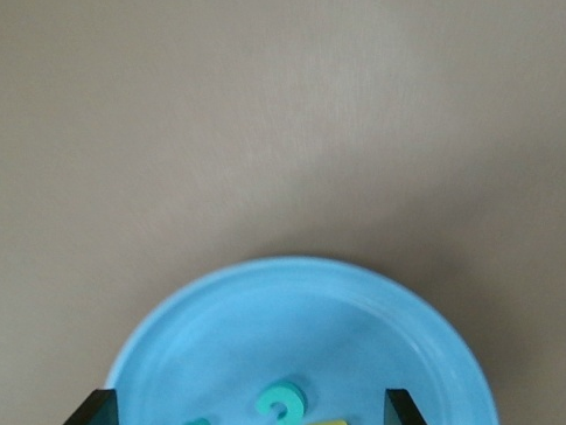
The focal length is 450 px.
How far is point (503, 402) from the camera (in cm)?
23.5
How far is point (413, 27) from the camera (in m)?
0.222
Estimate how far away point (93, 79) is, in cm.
23.5
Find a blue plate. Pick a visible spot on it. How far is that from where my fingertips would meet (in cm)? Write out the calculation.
Where the fingertips would meet: pixel (253, 397), depth ≈ 16.4 cm
Blue plate: pixel (326, 326), depth ≈ 23.3 cm
Forward = object depth - fingertip depth = 23.3 - 16.4 = 6.9 cm
Right of the fingertips ≈ 3.3 cm
Down from the fingertips ≈ -1.1 cm
Straight-line distance = √(forward² + right² + down²) = √(6.9² + 3.3² + (-1.1)²) = 7.7 cm
